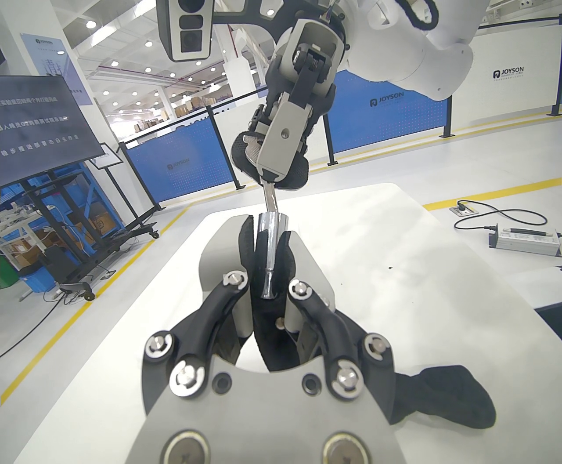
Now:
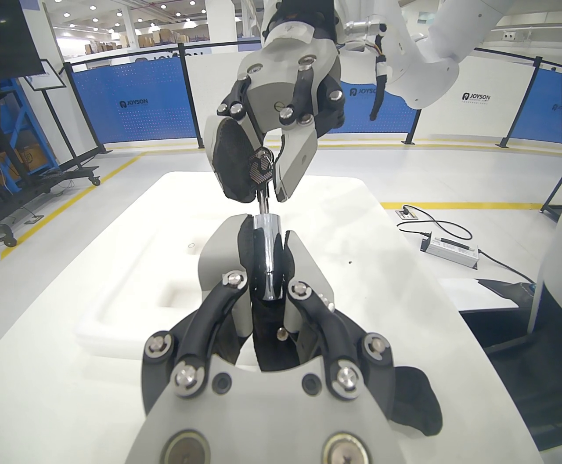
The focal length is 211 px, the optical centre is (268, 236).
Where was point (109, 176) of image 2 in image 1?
[165, 228]
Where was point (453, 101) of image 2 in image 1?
[484, 82]
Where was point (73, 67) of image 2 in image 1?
[127, 145]
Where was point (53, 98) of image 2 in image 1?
[114, 172]
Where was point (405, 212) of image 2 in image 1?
[461, 207]
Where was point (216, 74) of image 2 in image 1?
[242, 123]
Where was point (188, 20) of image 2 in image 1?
[212, 85]
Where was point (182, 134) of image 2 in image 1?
[221, 181]
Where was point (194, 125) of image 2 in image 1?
[230, 170]
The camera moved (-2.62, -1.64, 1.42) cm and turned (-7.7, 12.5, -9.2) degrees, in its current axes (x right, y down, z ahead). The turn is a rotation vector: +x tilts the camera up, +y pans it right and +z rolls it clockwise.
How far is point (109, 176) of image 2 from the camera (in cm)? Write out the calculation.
Same point in image 1: (165, 228)
Lens distortion: too large to triangulate
Depth ≈ 225.8 cm
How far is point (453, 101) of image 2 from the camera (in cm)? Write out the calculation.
Same point in image 1: (484, 82)
Lens distortion: too large to triangulate
Depth ≈ 254.7 cm
